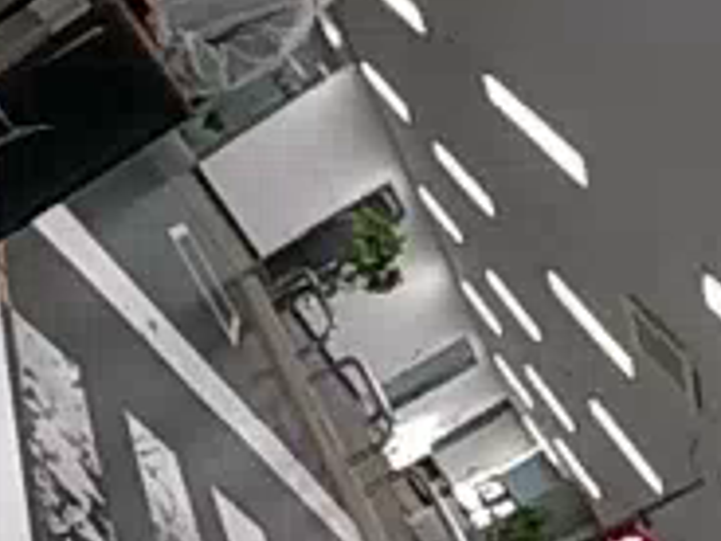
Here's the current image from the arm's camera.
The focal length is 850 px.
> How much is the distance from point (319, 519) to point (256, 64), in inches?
159 inches
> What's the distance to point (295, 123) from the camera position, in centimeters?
845 centimeters
